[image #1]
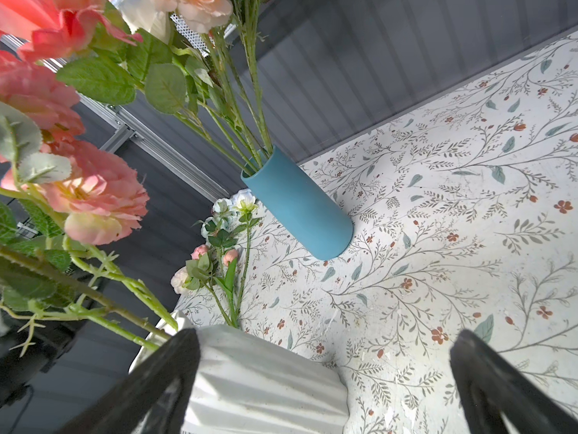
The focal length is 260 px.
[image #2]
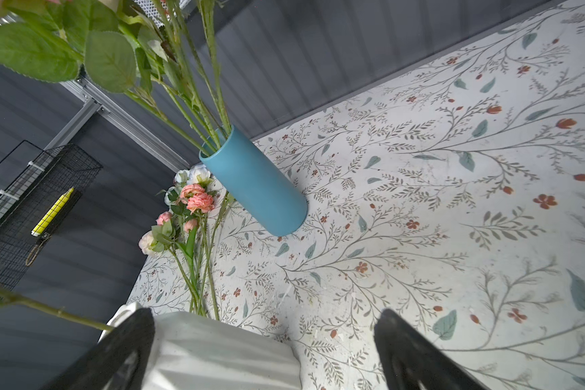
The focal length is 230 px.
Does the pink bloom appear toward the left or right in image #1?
Left

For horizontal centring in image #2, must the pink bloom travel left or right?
Right

